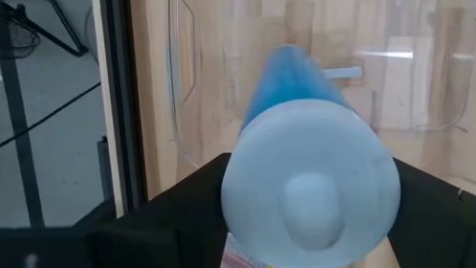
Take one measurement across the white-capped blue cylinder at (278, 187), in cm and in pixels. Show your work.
Real span ~ 4.3 cm
Opposite edges: (229, 229), (360, 119)
Apparent span = sqrt((360 - 229)**2 + (229 - 119)**2) = 171 px
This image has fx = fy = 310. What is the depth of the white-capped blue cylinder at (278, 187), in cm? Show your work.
Depth = focal length * real span / apparent span = 310 * 4.3 / 171 = 7.8 cm
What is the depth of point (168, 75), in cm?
31.7
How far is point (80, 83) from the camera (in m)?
1.259
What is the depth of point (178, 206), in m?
0.066
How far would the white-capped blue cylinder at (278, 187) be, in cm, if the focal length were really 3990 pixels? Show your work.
Depth = focal length * real span / apparent span = 3990 * 4.3 / 171 = 100.3 cm
